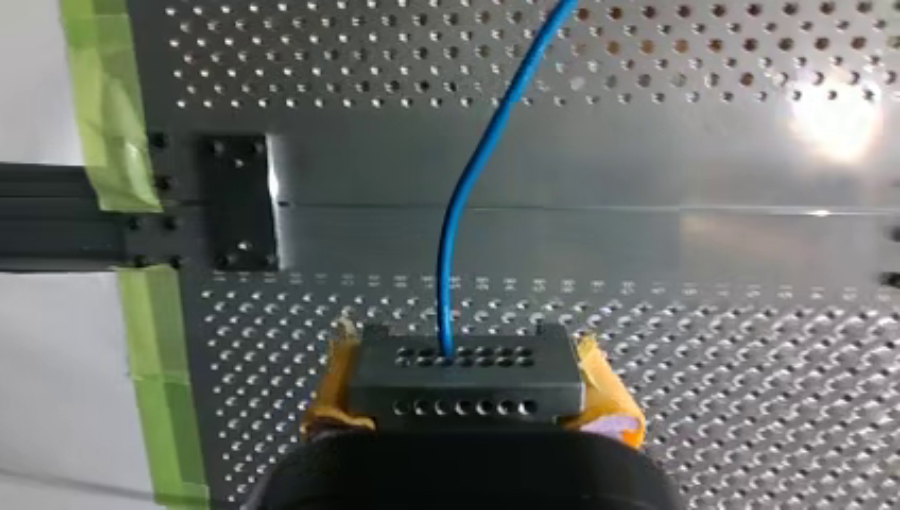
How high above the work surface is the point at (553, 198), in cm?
About 0.0 centimetres.
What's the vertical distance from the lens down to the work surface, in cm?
About 42.7 centimetres.
